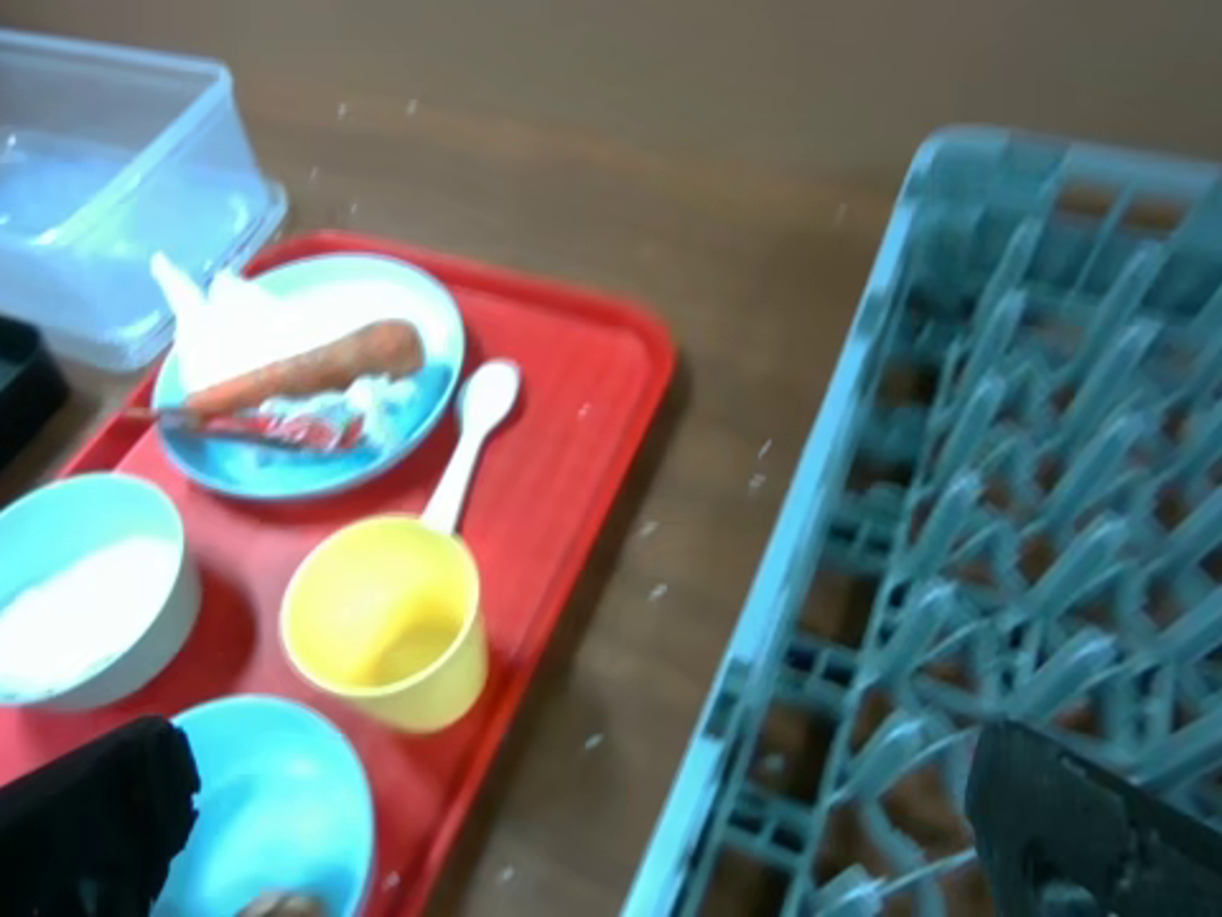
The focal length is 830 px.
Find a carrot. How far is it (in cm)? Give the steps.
Position in the image: (378, 352)
Edges: (206, 388), (420, 343)
Apparent span = sqrt((420 - 206)^2 + (388 - 343)^2) = 219 px
Real span ≈ 12.6 cm
Distance = focal length * real span / apparent span = 830 * 12.6 / 219 = 47.8 cm
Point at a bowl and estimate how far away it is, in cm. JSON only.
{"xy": [95, 625], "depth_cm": 41.1}
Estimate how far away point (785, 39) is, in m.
0.507
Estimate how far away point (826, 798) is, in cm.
32.9
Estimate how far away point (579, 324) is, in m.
0.510
